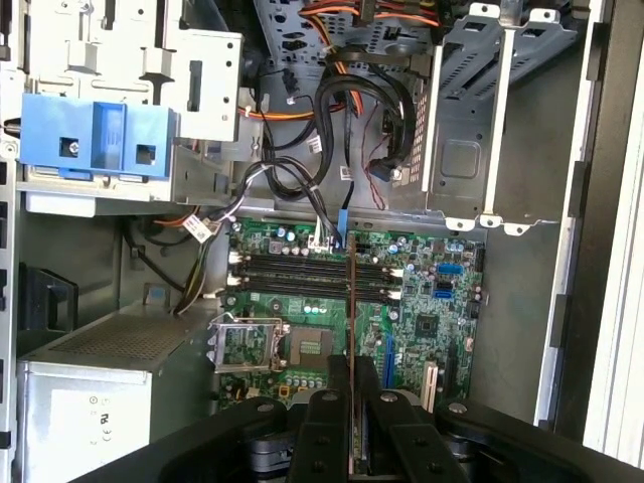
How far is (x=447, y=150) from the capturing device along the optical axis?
0.39 meters

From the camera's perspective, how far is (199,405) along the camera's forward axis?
1.163 ft

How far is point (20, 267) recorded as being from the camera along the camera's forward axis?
238mm

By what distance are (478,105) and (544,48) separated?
0.12 m

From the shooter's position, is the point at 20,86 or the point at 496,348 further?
the point at 496,348

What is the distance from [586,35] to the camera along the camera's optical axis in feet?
0.73

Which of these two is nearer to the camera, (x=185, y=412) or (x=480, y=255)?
(x=185, y=412)

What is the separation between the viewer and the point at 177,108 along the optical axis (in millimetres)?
229

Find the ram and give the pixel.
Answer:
[350,301]

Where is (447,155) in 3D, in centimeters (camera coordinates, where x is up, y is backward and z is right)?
(8.9, -38.9, 12.2)

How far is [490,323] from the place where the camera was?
35.9cm

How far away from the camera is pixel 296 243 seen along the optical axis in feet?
1.25

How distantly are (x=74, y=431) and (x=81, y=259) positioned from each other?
0.13 meters

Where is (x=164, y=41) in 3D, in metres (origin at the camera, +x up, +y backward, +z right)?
(0.116, -0.225, -0.090)

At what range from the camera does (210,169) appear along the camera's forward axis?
310 mm

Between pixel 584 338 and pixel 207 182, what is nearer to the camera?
pixel 584 338

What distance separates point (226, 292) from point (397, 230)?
0.17 metres
